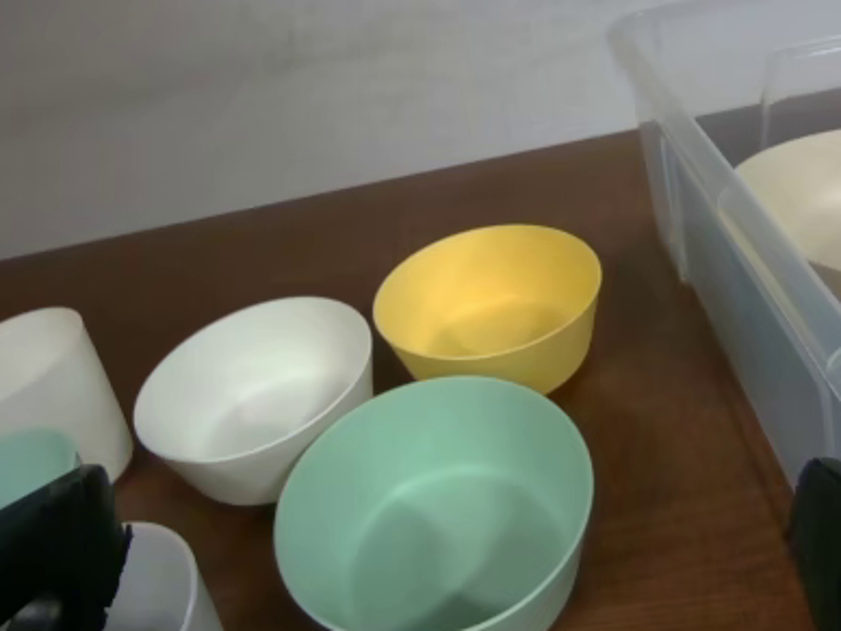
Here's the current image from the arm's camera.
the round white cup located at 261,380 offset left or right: left 11.3 centimeters
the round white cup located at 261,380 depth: 39.3 centimeters
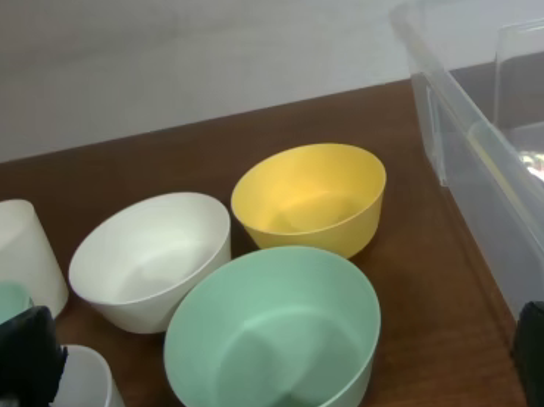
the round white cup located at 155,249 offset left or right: left 11.3 centimeters
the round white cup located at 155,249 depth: 39.3 centimeters
